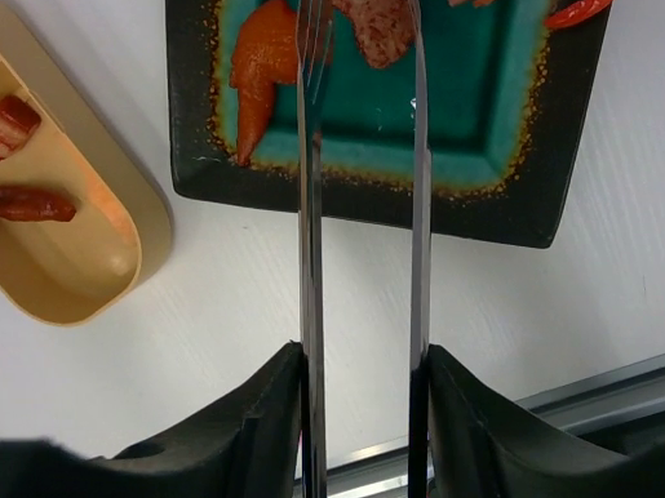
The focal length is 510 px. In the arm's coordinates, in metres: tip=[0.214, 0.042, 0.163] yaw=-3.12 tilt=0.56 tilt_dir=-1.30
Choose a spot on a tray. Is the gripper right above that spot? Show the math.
Tray: pixel (511, 81)
Going straight down, the gripper lands at: (407, 239)
Gap right in the image ~ 0.051 m
Gap up in the image ~ 0.084 m
Image right, in the arm's axes = (cos(yaw), sin(yaw)) = (cos(-3.12), sin(-3.12)) = (-1.000, -0.022)
Image up, in the arm's axes = (-sin(yaw), cos(yaw)) = (0.022, -1.000)
Move = gap right * image right + gap up * image up = 0.051 * (-1.000, -0.022) + 0.084 * (0.022, -1.000) = (-0.049, -0.085) m
Goal = tip + move = (0.214, 0.042) + (-0.049, -0.085) = (0.165, -0.043) m
Length of the move = sqrt((-0.049)**2 + (-0.085)**2) = 0.098 m
Lined up (within 0.02 m)? 0.098 >= 0.02, so no
